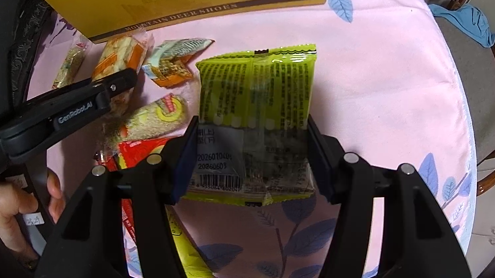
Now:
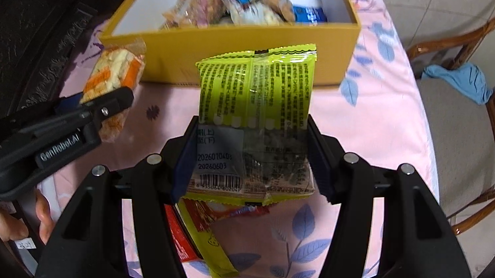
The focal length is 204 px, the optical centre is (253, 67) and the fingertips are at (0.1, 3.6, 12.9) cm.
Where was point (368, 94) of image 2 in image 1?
[365, 7]
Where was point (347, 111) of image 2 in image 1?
[340, 29]
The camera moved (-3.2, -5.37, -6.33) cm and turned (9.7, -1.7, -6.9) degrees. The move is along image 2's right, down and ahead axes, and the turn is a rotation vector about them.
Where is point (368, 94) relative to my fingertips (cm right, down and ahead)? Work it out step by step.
Match in image 1: (365, 7)
Lens distortion: too large to triangulate
Depth by eye ≈ 24.9 cm
Right of the camera ≈ 15.9 cm
Down from the camera ≈ 3.7 cm
Offset = (right, down, depth) - fingertips = (15.9, 3.7, 24.9) - (0.1, 3.6, 12.9) = (15.8, 0.1, 12.0) cm
Between the fingers? no
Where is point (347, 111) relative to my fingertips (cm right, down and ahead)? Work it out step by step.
Match in image 1: (340, 29)
Lens distortion: too large to triangulate
Depth by eye ≈ 24.3 cm
Right of the camera ≈ 12.3 cm
Down from the camera ≈ 5.8 cm
Offset = (right, down, depth) - fingertips = (12.3, 5.8, 24.3) - (0.1, 3.6, 12.9) = (12.2, 2.2, 11.4) cm
Between the fingers? no
